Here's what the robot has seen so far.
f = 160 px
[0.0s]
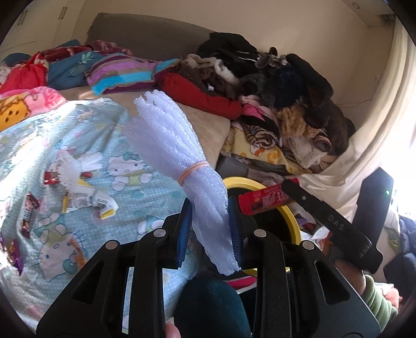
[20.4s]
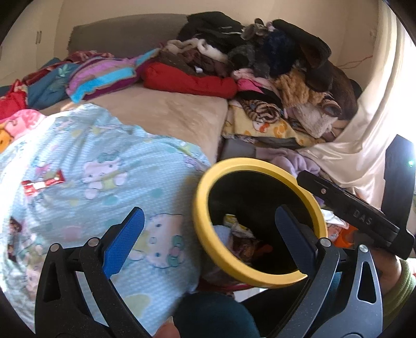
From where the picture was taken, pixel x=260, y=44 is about 0.720 meters away.
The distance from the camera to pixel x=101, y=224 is 0.185 meters.
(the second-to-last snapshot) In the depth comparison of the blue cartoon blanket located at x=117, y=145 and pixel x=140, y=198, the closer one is pixel x=140, y=198.
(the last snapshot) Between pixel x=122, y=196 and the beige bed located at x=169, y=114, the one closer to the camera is pixel x=122, y=196.
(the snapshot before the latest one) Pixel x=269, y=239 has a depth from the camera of 0.069 meters.
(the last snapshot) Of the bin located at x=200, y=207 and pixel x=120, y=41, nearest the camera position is the bin located at x=200, y=207.
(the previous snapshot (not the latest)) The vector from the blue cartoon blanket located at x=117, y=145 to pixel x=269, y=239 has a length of 0.390 meters.
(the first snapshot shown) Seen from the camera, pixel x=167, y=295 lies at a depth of 0.173 meters.
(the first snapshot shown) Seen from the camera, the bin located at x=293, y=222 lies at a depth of 0.380 meters.
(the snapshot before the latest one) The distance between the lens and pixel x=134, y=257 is 0.060 meters.
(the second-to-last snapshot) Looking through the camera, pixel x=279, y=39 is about 1.167 meters away.
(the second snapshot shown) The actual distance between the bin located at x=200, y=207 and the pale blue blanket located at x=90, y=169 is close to 0.234 meters.
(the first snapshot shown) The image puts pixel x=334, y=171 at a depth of 0.792 meters.
